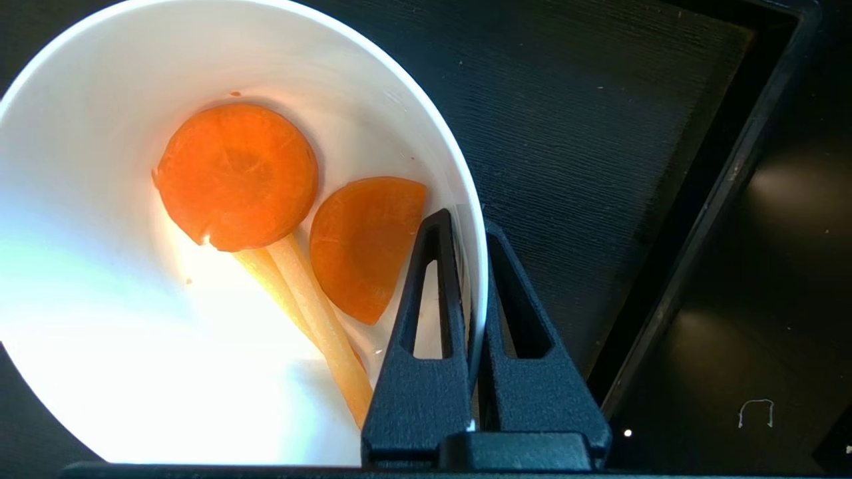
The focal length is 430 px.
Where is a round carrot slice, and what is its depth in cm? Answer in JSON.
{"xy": [368, 217], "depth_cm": 14.3}
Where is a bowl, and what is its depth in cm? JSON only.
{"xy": [164, 358], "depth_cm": 14.2}
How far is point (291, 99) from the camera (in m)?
0.136
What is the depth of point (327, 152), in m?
0.145
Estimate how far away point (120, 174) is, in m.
0.135
